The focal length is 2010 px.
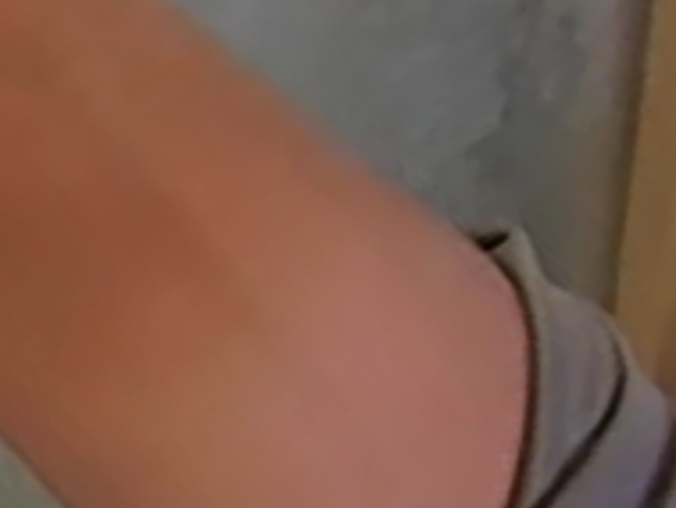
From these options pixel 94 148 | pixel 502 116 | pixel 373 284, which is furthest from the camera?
pixel 502 116

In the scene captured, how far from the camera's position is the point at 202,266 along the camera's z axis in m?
0.278

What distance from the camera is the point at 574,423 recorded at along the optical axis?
31.9 centimetres

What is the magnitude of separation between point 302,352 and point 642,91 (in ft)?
1.044

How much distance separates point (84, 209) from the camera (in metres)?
0.268

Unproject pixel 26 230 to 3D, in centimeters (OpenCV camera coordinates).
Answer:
(-4.0, -0.3, 26.9)

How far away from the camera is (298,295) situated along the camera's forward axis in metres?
0.291

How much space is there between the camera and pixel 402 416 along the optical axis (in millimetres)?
304

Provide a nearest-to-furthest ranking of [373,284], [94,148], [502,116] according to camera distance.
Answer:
1. [94,148]
2. [373,284]
3. [502,116]

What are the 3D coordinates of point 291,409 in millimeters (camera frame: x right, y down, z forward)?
(-6, 22, 294)

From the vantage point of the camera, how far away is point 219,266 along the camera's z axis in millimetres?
279

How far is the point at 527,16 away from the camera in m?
0.524

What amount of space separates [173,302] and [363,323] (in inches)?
1.29

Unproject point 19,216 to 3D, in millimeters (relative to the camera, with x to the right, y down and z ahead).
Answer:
(-41, -5, 267)

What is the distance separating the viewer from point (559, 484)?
12.47 inches

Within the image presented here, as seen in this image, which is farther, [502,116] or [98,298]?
[502,116]

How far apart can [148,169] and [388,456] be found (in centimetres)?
6.2

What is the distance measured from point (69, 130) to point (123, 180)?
0.011m

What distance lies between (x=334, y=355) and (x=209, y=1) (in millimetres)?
135

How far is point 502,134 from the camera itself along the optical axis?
54.1cm

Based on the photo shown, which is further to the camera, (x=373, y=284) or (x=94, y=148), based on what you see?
(x=373, y=284)

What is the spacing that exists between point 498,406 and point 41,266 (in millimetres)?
80

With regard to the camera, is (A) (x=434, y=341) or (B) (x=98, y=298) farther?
(A) (x=434, y=341)
